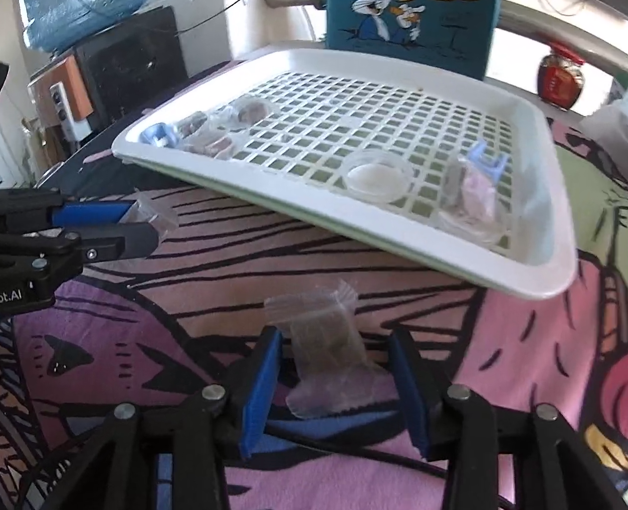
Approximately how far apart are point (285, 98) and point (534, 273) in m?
0.255

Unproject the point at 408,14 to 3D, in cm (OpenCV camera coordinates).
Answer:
(12.9, -34.7, 32.7)

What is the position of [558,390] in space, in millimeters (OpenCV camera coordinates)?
(111, 63, 98)

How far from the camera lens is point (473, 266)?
10.4 centimetres

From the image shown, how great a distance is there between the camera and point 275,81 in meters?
0.301

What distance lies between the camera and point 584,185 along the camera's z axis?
190 millimetres

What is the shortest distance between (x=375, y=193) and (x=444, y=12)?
359 mm

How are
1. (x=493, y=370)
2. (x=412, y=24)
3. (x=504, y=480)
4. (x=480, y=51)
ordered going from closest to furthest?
(x=504, y=480) → (x=493, y=370) → (x=480, y=51) → (x=412, y=24)

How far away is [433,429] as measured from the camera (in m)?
0.064

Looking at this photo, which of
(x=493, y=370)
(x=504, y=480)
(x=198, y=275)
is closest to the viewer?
(x=504, y=480)

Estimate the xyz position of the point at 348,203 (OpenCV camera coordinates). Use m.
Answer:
(0.014, -0.021, 0.126)

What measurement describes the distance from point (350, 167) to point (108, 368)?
17.8cm

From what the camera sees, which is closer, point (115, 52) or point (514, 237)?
point (514, 237)

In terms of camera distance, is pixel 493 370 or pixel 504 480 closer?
pixel 504 480

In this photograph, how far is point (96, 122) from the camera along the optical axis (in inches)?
13.94

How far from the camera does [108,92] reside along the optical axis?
0.337m

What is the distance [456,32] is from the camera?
1.013 feet

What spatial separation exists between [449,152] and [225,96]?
0.221 meters

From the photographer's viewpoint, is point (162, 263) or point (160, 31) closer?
point (162, 263)

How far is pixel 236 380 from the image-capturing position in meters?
0.084

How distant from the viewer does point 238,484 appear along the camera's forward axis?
0.293 ft

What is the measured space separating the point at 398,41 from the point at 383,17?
0.150 ft

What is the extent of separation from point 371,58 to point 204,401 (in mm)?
336
